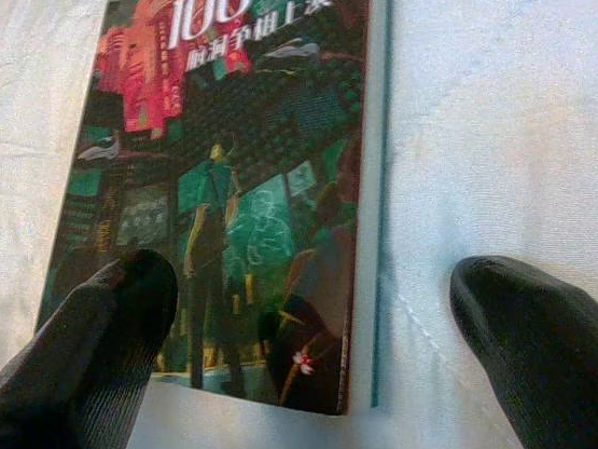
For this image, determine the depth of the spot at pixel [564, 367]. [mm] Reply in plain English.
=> The spot at pixel [564, 367] has a depth from the camera of 69 mm.
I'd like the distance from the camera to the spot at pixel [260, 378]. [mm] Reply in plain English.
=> The spot at pixel [260, 378] is at a depth of 113 mm.
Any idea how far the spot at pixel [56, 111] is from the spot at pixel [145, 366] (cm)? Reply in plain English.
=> From the spot at pixel [56, 111] to the spot at pixel [145, 366] it is 21.3 cm.
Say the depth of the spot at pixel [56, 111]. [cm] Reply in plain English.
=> The z-distance from the camera to the spot at pixel [56, 111] is 24.3 cm.
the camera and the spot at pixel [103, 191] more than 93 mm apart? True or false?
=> true
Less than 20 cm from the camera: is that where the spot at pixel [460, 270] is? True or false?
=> true
